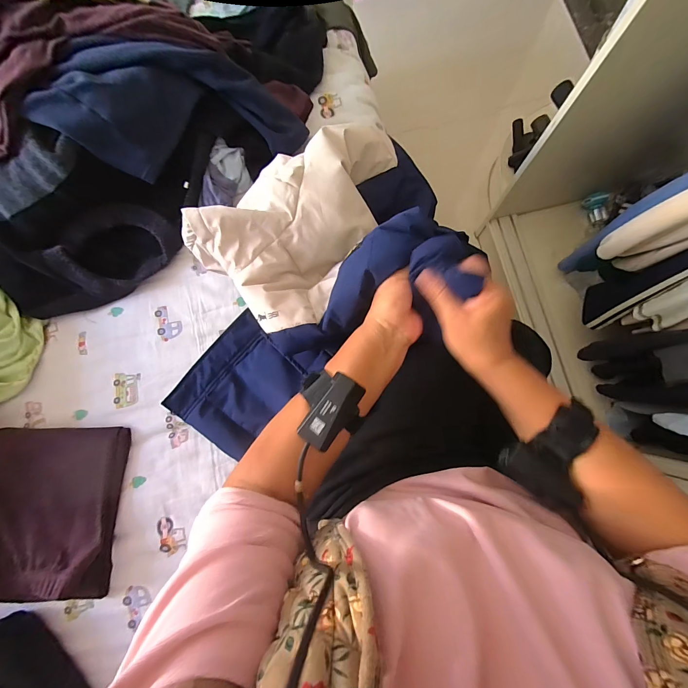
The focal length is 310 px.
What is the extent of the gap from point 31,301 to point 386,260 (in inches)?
25.17

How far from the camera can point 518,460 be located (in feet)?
0.956

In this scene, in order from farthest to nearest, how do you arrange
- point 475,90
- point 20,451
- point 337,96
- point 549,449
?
point 475,90
point 337,96
point 20,451
point 549,449

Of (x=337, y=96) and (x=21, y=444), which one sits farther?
(x=337, y=96)

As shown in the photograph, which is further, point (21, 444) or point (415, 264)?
point (21, 444)

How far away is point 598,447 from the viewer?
27.7 cm

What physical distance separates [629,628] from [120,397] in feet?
2.130

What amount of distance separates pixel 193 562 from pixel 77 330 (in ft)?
1.769

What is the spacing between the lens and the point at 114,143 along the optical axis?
0.479m

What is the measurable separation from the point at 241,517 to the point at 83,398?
478 mm

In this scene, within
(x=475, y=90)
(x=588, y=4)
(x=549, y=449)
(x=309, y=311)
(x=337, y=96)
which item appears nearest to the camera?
(x=549, y=449)

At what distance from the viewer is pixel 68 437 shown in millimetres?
520

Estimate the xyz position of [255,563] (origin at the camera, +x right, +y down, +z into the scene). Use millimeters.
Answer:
(-62, 154, 218)

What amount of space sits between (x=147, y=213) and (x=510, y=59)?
2.277 m

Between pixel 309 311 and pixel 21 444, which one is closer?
pixel 309 311

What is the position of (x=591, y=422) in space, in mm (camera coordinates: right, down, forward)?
(228, 72, 286)

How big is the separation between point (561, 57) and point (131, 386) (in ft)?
7.990

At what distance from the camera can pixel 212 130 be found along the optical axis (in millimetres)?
525

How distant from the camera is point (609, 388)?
81.6 centimetres

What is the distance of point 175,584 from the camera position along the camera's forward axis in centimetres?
21.0

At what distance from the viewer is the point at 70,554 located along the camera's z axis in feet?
1.537

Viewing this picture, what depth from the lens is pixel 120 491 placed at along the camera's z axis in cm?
50.2

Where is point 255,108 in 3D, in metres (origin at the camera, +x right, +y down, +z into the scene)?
(-0.150, -0.396, 0.522)
